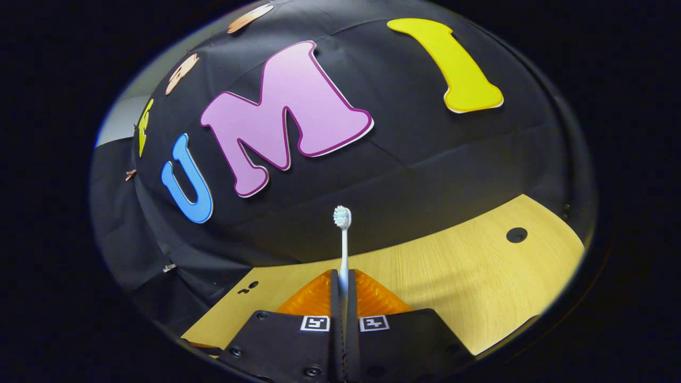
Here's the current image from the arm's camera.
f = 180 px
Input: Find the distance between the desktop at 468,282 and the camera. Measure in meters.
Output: about 0.198 meters
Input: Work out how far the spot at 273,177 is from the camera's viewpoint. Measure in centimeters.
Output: about 35.0 centimeters
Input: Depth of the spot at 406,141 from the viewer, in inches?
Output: about 11.0 inches
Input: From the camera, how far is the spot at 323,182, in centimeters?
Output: about 34.2 centimeters
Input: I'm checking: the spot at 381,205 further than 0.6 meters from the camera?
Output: no
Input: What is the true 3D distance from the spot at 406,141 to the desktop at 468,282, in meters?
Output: about 0.314 meters
